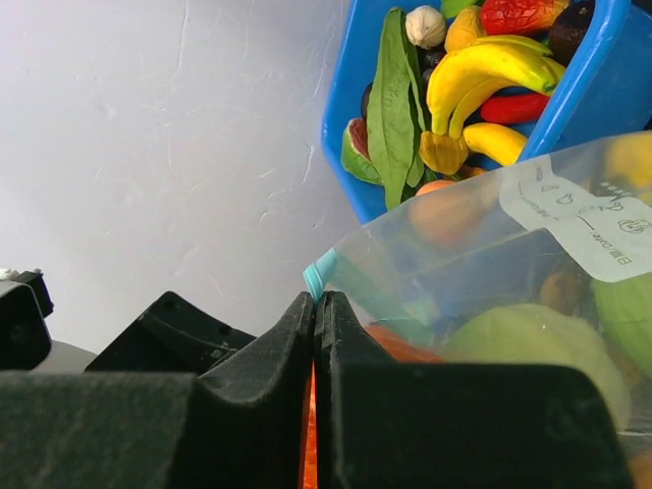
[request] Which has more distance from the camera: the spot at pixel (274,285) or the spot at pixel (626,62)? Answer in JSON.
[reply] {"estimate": "spot at pixel (274,285)"}
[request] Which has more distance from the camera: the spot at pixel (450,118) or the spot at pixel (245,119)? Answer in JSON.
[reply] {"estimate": "spot at pixel (245,119)"}
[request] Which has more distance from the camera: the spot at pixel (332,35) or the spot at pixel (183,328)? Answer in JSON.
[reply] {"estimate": "spot at pixel (332,35)"}
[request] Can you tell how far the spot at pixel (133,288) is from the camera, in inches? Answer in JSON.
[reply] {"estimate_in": 24.7}
